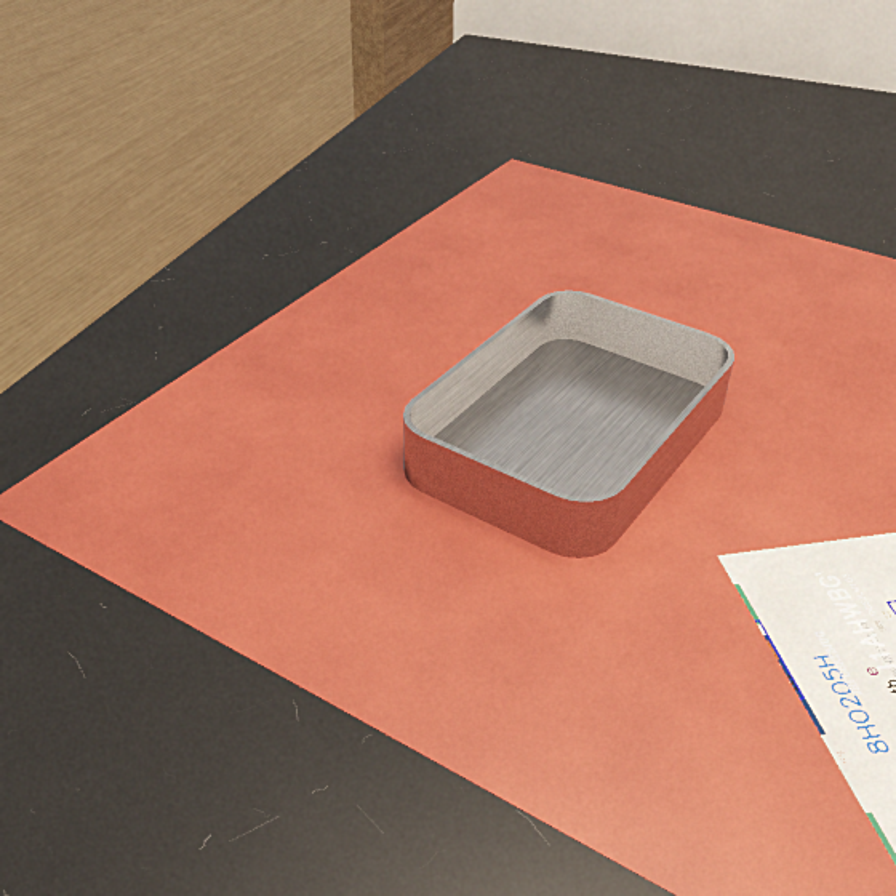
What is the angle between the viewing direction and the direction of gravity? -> 52°.
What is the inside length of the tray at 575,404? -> 14.3 cm.
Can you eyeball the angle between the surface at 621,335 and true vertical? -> 0°.
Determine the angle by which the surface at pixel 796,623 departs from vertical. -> 90°.
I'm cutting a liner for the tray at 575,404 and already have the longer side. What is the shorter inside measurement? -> 9.7 cm.
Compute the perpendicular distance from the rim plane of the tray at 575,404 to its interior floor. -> 2.7 cm.
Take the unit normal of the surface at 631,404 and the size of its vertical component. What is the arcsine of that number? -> 90°.
